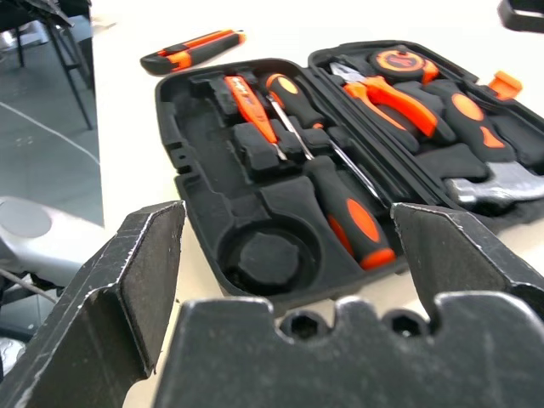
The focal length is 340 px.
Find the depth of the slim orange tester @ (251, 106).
0.283 m
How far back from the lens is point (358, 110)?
0.271 m
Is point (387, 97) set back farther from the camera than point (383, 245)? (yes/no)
Yes
